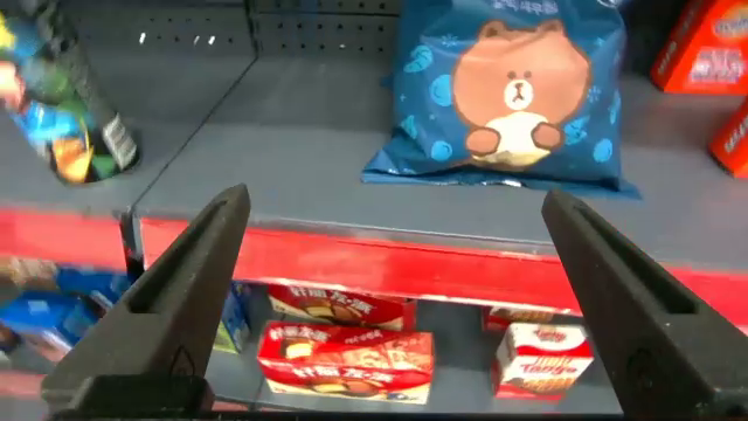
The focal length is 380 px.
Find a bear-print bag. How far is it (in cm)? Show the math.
Location: (503, 95)
Edge pixels: (392, 85), (620, 99)
Size in the image = √((620 − 392)² + (99 − 85)²) = 228 px
Physical size ≈ 15.5 cm
Distance = focal length × physical size / size in the image = 380 × 15.5 / 228 = 25.8 cm
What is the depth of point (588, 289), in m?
0.097
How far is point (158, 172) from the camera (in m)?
0.317
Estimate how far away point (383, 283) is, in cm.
27.3
